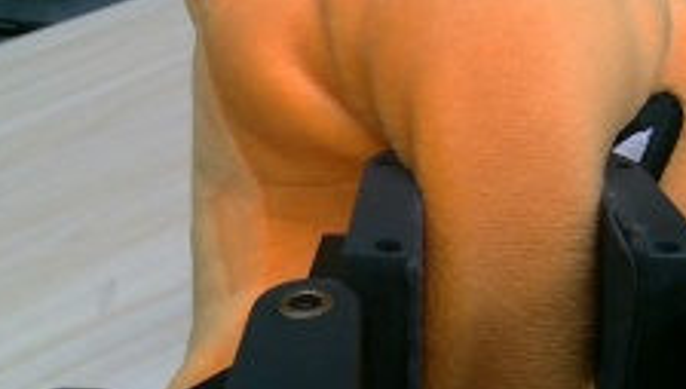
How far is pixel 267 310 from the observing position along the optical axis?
70 millimetres

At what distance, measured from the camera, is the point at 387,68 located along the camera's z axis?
0.098 m

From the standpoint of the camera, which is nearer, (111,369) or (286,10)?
(286,10)

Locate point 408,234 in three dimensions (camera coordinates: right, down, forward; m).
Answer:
(0.008, 0.005, 0.080)

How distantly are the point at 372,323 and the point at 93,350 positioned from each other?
8.99 inches

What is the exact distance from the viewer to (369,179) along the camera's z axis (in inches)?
3.77

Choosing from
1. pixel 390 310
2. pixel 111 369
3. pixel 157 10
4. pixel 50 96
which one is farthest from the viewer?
pixel 157 10

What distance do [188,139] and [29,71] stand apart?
0.408 ft

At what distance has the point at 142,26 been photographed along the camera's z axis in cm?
42.4

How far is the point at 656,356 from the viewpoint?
0.239 feet

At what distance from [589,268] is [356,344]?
0.037 metres

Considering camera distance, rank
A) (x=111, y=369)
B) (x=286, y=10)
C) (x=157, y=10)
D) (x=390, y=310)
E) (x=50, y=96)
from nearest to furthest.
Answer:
(x=390, y=310) < (x=286, y=10) < (x=111, y=369) < (x=50, y=96) < (x=157, y=10)

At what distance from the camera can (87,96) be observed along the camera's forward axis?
1.263 feet

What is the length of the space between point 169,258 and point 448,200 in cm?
23.3

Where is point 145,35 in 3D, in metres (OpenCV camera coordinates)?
(-0.117, -0.096, 0.417)

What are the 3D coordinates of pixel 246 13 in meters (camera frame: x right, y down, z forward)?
(-0.017, -0.032, 0.121)

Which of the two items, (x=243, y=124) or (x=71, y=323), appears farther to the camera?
(x=71, y=323)

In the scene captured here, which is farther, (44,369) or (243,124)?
(44,369)

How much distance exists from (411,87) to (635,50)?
35mm

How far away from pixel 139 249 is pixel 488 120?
248 millimetres

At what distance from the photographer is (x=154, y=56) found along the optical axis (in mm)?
401

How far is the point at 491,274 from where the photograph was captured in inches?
3.35

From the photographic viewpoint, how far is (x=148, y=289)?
0.961 feet
